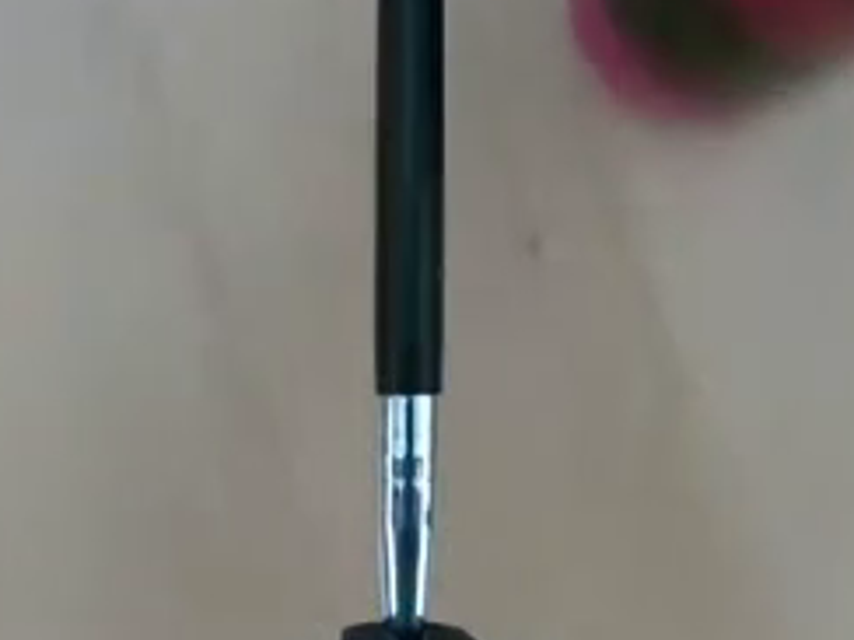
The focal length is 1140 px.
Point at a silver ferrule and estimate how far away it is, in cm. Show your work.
Location: (404, 470)
Edge pixels: (407, 396), (407, 624)
Apparent size = 624 - 396 = 228 px
Real size ≈ 2.1 cm
Distance from the camera = focal length · real size / apparent size = 1140 · 2.1 / 228 = 10.5 cm
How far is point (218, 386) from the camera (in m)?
0.139
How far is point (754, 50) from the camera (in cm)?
10.9
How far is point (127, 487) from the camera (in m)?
0.140
